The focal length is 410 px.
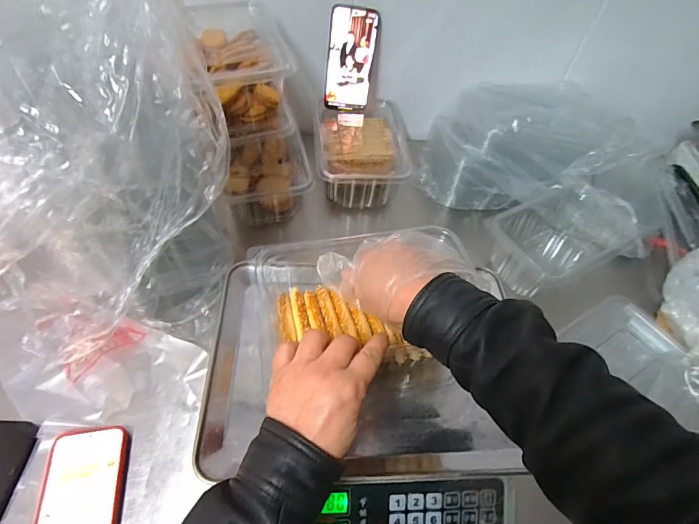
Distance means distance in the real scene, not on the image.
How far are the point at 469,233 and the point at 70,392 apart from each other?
667 mm

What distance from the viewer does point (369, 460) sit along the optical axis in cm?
44.1

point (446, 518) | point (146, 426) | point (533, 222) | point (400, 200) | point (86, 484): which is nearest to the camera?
point (446, 518)

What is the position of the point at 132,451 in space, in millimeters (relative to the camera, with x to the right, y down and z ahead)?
(-253, 221, 473)

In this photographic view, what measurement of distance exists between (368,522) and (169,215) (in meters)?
0.353

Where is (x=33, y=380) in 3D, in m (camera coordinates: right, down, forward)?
(-0.388, 0.146, 0.503)

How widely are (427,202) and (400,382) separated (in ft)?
1.470

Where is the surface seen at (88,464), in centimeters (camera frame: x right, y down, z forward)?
(-28.4, 22.1, 44.2)

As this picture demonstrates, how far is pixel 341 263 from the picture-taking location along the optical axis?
15.16 inches

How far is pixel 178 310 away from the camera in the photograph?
56.9cm

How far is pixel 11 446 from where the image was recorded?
1.485 feet

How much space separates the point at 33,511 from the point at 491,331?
49.4 cm

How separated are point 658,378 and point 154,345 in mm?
654

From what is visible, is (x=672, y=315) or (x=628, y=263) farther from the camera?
(x=628, y=263)

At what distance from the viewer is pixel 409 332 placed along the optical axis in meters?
0.303

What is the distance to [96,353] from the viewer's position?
1.695ft

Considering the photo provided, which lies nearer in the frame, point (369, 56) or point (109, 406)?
point (109, 406)

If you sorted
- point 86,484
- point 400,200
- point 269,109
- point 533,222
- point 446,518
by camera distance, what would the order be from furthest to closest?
1. point 400,200
2. point 533,222
3. point 269,109
4. point 86,484
5. point 446,518

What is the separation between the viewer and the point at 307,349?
0.306 metres

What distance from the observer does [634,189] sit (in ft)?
2.485

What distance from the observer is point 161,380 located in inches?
20.53

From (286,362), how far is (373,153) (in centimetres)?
50.3
